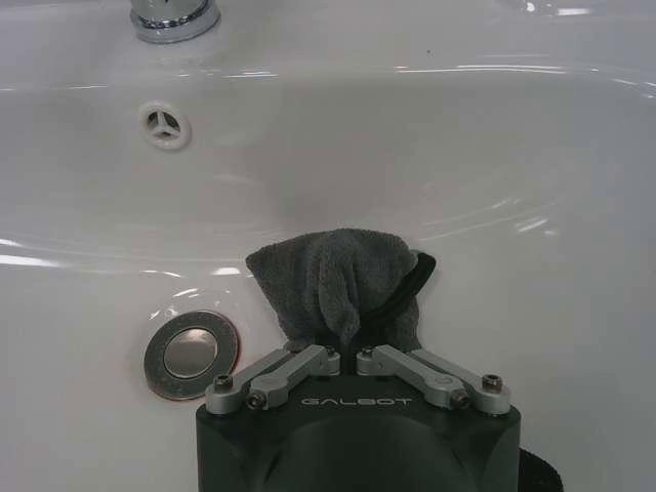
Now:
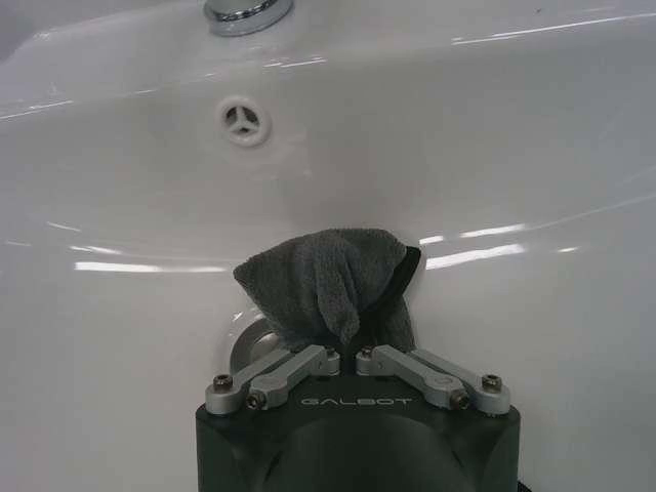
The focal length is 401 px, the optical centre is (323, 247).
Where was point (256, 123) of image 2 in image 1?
[177, 128]
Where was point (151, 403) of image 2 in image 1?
[59, 402]
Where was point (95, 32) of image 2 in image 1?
[18, 21]
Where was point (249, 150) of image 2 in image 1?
[172, 153]
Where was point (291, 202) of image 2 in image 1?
[212, 206]
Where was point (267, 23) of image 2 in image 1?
[193, 33]
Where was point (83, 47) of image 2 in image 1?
[2, 35]
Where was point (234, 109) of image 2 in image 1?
[155, 113]
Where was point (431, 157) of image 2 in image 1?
[343, 172]
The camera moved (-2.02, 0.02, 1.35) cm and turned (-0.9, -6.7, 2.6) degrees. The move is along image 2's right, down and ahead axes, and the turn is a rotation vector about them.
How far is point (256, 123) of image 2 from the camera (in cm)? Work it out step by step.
Same point in image 1: (177, 128)
Lens distortion: small
Without the rotation = (177, 128) rotated by (0.9, 6.7, -2.6) degrees = (222, 131)
Disparity in x = 222 − 256 = -34 px
Pixels from centre = 222 − 323 = -101 px
Depth = (focal length × move right − pixels from centre × move ahead) / disparity = (401 × (-2.02) − (-101) × 1.35) / (-34) = (-810.02 − (-136.35)) / (-34) = -673.67 / (-34) = 19.8 cm
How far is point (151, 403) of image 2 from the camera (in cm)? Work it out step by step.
Same point in image 1: (59, 402)
Lens distortion: small
Without the rotation = (59, 402) rotated by (0.9, 6.7, -2.6) degrees = (129, 395)
Disparity in x = 129 − 151 = -22 px
Pixels from centre = 129 − 323 = -194 px
Depth = (focal length × move right − pixels from centre × move ahead) / disparity = (401 × (-2.02) − (-194) × 1.35) / (-22) = (-810.02 − (-261.9)) / (-22) = -548.12 / (-22) = 24.9 cm
